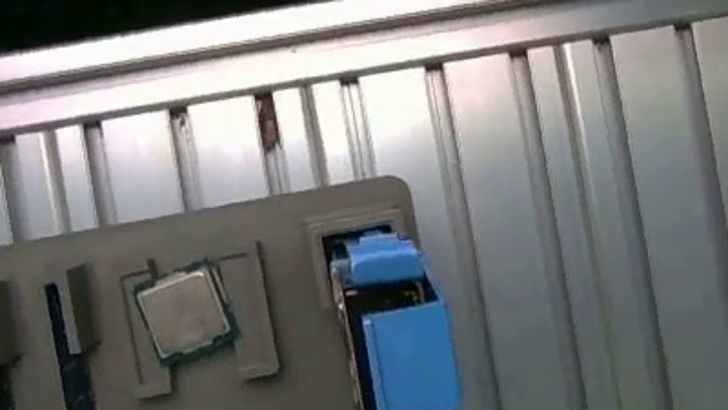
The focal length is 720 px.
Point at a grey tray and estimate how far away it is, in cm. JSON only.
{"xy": [226, 246], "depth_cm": 31.7}
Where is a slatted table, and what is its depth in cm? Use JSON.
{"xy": [647, 235], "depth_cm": 33.3}
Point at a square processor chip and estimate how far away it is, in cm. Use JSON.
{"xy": [184, 316], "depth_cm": 30.8}
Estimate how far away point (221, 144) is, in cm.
33.0
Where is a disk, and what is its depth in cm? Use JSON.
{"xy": [408, 345], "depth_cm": 17.1}
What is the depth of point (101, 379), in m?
0.320
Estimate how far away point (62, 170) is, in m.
0.328
